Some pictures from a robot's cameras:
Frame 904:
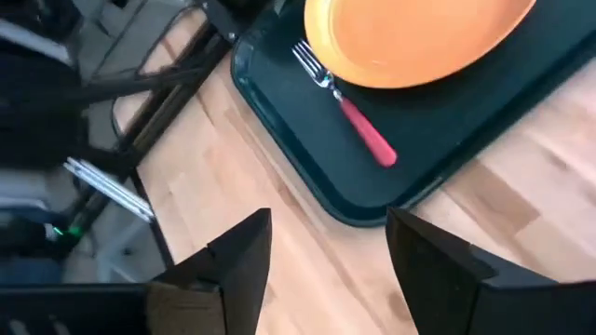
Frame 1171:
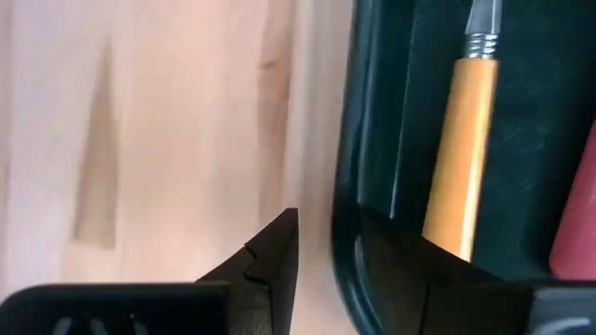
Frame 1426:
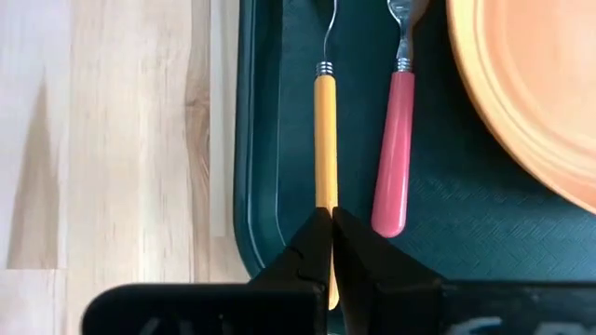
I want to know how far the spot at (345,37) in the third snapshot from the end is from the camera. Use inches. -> 14.5 in.
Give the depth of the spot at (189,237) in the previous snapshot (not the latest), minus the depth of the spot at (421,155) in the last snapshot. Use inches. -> -1.3 in.
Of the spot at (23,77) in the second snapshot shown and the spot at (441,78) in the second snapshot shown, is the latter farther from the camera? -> No.
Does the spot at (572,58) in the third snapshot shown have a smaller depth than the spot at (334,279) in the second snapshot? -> No.
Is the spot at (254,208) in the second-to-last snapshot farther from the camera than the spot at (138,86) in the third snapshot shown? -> No.
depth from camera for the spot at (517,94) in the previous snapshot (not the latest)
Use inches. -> 4.1 in.
